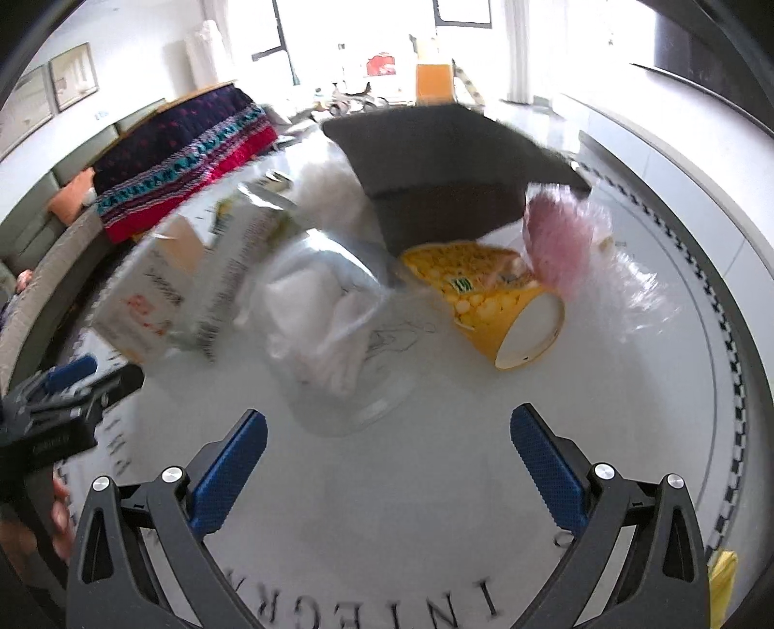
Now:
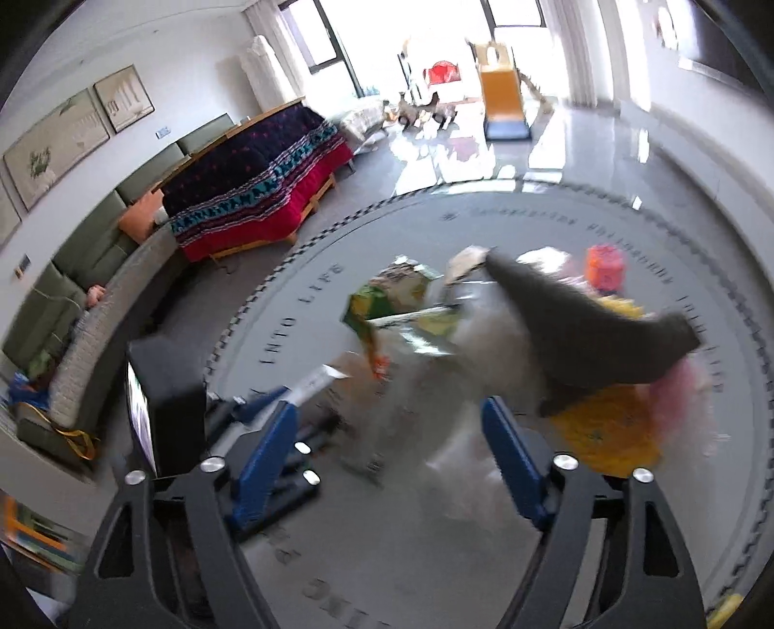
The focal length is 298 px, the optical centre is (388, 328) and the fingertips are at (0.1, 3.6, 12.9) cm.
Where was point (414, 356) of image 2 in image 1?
[249, 207]
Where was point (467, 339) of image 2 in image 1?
[299, 193]
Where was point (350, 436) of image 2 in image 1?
[179, 307]
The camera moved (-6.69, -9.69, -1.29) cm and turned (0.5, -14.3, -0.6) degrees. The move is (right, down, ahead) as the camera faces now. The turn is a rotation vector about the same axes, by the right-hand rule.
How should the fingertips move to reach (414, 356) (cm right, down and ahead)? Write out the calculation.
Match in image 1: (249, 207)
Lens distortion: too large to triangulate
Depth ≈ 22.9 cm
Right of the camera = (x - centre x) · depth / focal length = (414 - 388) · 22.9 / 298 = 2.0 cm
Down from the camera = (y - centre y) · depth / focal length = (356 - 328) · 22.9 / 298 = 2.2 cm
Offset = (right, down, depth) - fingertips = (2.0, 2.2, 22.9) - (0.1, 3.6, 12.9) = (1.9, -1.4, 10.0) cm
Would the fingertips close on that exact spot? no
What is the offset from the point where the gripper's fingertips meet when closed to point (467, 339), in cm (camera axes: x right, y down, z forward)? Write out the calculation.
Match in image 1: (299, 193)
Lens distortion: too large to triangulate
Depth ≈ 20.5 cm
Right of the camera ≈ 5.6 cm
Down from the camera ≈ 0.8 cm
Offset = (right, down, depth) - fingertips = (5.6, 0.8, 20.5) - (0.1, 3.6, 12.9) = (5.5, -2.8, 7.6) cm
Would the fingertips close on that exact spot? no
